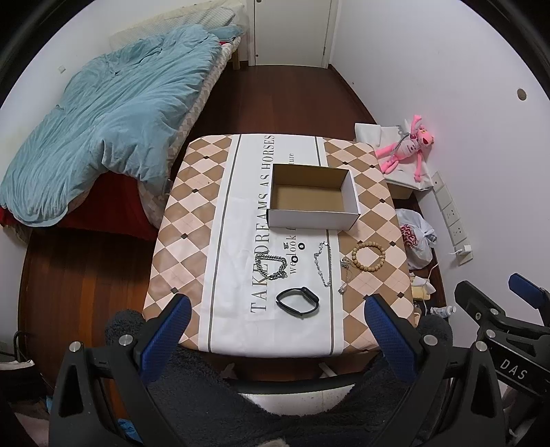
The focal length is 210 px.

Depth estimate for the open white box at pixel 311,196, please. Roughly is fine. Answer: 48 cm
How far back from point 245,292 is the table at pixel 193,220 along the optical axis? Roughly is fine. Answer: 6 cm
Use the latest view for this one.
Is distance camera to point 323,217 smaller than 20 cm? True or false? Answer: false
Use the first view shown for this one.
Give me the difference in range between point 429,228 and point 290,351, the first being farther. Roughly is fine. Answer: 42 cm
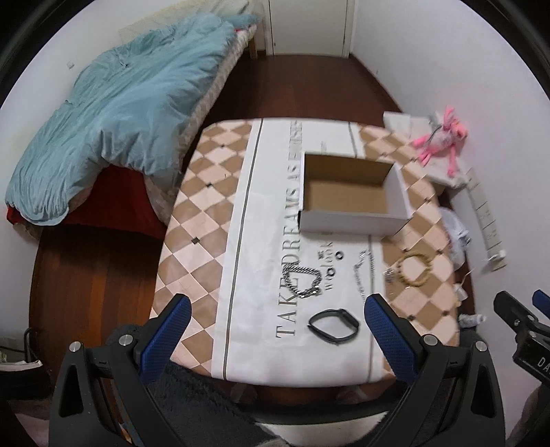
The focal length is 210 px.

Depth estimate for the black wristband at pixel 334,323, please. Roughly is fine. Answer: 29 cm
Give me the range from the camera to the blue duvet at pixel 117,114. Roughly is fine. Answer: 32 cm
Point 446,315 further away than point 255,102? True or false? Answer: false
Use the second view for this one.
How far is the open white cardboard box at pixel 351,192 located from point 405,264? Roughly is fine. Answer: 17 cm
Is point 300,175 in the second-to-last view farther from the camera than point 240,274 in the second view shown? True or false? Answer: true
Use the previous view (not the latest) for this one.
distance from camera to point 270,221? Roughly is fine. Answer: 42 cm
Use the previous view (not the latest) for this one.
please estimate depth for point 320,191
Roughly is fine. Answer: 48 cm
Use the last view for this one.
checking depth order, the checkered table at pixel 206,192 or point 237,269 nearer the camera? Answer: point 237,269
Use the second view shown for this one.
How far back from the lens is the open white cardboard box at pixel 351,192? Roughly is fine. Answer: 38 cm
